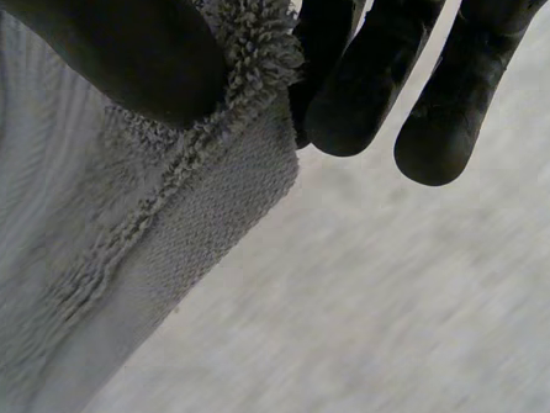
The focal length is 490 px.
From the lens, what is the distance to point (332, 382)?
559 millimetres

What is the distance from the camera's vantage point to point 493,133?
1.908ft

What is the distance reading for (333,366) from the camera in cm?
56.0

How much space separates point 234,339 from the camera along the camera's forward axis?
0.563m

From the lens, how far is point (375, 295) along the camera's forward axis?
56.7 centimetres

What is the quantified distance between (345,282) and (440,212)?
0.460 feet

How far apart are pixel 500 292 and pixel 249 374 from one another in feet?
0.999

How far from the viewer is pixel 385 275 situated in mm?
569

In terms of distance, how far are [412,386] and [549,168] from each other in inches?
12.03

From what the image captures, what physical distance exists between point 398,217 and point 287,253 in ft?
0.452

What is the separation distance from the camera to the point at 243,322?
0.565 m

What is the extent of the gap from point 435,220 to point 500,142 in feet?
0.408

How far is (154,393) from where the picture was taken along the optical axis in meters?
0.559

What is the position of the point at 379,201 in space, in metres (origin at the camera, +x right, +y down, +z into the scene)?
(0.124, -0.006, 0.577)

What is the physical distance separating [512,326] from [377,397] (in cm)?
17.6

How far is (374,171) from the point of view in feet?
1.902

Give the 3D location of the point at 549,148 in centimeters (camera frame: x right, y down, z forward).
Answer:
(33.2, -7.0, 57.9)

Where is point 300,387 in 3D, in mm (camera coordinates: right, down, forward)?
(29, 205, 558)
